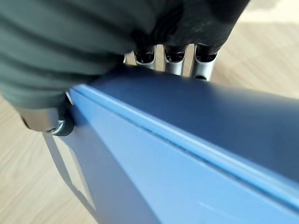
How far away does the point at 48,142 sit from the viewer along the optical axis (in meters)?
0.168

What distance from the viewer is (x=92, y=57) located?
0.067 meters

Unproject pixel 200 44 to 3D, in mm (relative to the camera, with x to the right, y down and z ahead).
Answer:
(34, -44, 85)

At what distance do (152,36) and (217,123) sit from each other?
5.2 cm

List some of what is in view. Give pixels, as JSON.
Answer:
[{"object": "blue folder", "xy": [196, 154]}]

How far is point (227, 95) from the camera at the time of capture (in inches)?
2.64

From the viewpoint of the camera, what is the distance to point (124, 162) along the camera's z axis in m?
0.078

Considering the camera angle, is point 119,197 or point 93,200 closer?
point 119,197

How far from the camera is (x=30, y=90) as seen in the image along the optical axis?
0.225ft

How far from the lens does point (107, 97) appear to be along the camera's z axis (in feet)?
0.216

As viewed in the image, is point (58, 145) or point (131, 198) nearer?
point (131, 198)

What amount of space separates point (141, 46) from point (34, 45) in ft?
0.158

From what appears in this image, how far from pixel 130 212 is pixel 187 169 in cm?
7.8

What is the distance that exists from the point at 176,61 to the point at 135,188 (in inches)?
3.88

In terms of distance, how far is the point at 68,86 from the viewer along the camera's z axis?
0.073m

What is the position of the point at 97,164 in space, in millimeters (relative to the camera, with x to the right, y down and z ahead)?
(-32, 34, 108)

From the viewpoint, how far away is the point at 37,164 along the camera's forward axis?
0.953 ft

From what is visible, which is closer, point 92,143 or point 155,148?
point 155,148
